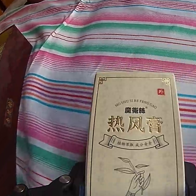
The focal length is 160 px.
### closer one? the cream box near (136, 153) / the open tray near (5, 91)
cream box

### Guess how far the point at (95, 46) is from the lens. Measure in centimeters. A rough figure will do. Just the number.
20

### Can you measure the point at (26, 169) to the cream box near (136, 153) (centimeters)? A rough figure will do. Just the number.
13

